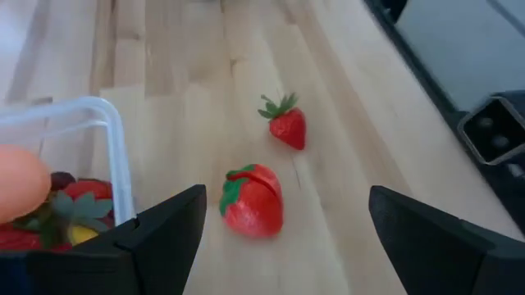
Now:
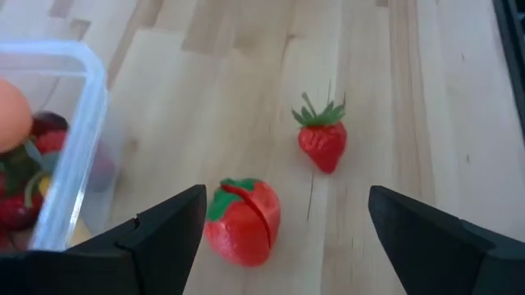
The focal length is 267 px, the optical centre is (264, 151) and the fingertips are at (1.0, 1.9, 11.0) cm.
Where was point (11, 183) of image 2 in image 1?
[46, 238]
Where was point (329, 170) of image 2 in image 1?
[301, 147]
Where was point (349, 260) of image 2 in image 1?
[342, 206]
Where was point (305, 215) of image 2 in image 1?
[297, 186]
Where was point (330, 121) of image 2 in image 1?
[289, 107]
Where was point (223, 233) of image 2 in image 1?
[243, 211]
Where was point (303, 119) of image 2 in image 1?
[269, 113]
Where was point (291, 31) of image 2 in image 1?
[232, 57]
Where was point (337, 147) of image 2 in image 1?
[301, 127]
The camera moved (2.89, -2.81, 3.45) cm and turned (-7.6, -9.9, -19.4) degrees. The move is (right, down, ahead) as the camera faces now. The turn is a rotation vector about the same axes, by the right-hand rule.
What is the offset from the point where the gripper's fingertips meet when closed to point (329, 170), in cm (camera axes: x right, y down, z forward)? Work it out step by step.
In image 1: (301, 147)
Lens distortion: small
With the camera's turn undone = (301, 147) rotated by (7.6, 9.9, 19.4) degrees = (355, 132)
Shift in y = 132 − 170 = -38 px
Pixels from centre = 132 − 151 = -19 px
Depth = (focal length × move down − pixels from centre × move ahead) / shift = (267 × (-2.81) − (-19) × 3.45) / (-38) = (-750.27 − (-65.55)) / (-38) = -684.72 / (-38) = 18.0 cm
Right of the camera = (x − centre x) × depth / focal length = (329 − 264) × 18.0 / 267 = 4.4 cm
Down from the camera = (y − centre y) × depth / focal length = (170 − 151) × 18.0 / 267 = 1.3 cm
From the fingertips = (right, down, depth) − fingertips = (4.4, 1.3, 18.0) − (1.0, 1.9, 11.0) = (3.4, -0.6, 7.0) cm
Between the fingers? no
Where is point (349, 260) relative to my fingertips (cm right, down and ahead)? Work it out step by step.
In image 1: (342, 206)
Lens distortion: small
With the camera's turn undone = (342, 206) rotated by (7.6, 9.9, 19.4) degrees = (373, 204)
Shift in y = 204 − 260 = -56 px
Pixels from centre = 204 − 151 = 53 px
Depth = (focal length × move down − pixels from centre × move ahead) / shift = (267 × (-2.81) − 53 × 3.45) / (-56) = (-750.27 − 182.85) / (-56) = -933.12 / (-56) = 16.7 cm
Right of the camera = (x − centre x) × depth / focal length = (349 − 264) × 16.7 / 267 = 5.3 cm
Down from the camera = (y − centre y) × depth / focal length = (260 − 151) × 16.7 / 267 = 6.8 cm
From the fingertips = (right, down, depth) − fingertips = (5.3, 6.8, 16.7) − (1.0, 1.9, 11.0) = (4.3, 4.9, 5.7) cm
Between the fingers? no
